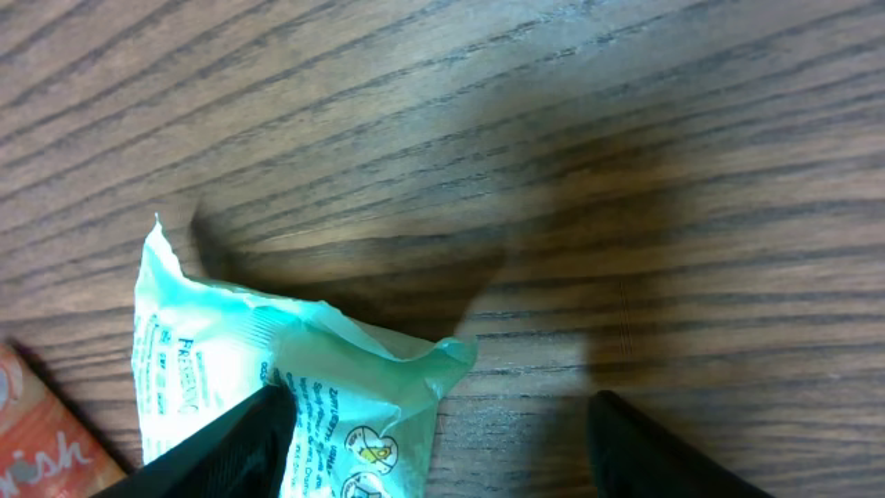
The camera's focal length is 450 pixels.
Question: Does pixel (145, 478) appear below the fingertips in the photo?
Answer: yes

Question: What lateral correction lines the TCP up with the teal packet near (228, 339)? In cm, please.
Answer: 4.6 left

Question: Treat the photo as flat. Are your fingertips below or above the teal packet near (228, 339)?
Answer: below

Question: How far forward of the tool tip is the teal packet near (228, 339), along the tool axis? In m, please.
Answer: 0.008

